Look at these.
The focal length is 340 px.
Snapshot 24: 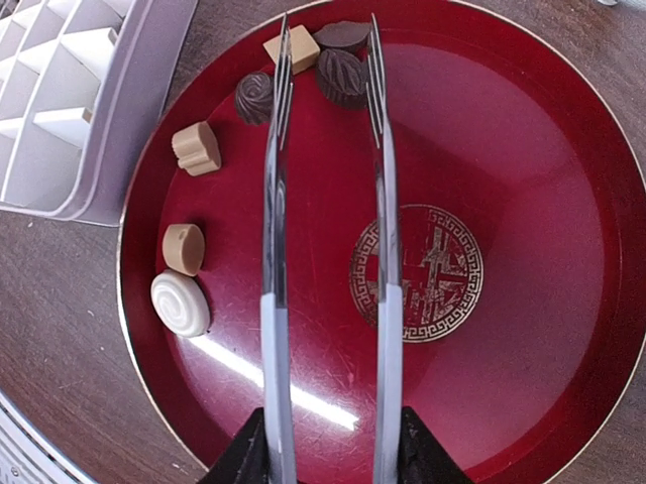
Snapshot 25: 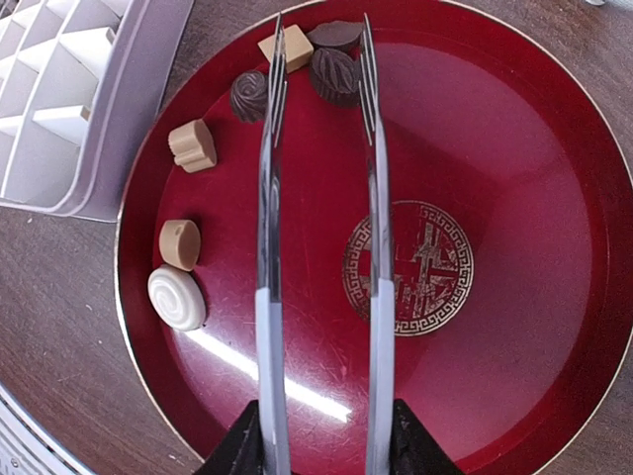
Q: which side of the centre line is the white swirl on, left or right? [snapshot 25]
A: left
